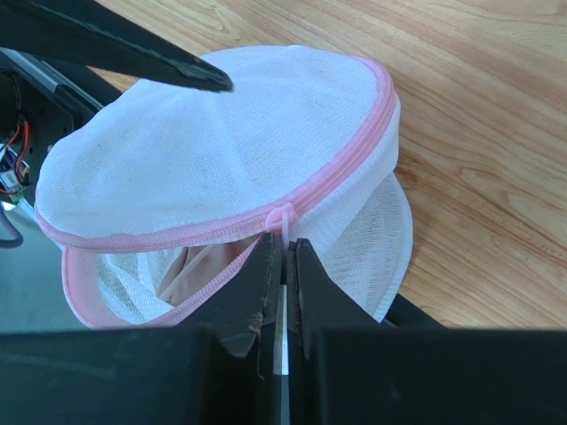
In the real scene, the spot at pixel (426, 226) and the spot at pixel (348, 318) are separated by 18 cm, point to point.
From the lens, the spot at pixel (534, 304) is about 23 cm away.
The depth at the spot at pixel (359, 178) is 15 cm.
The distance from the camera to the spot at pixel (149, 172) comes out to 17 cm.
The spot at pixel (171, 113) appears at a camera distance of 19 cm.
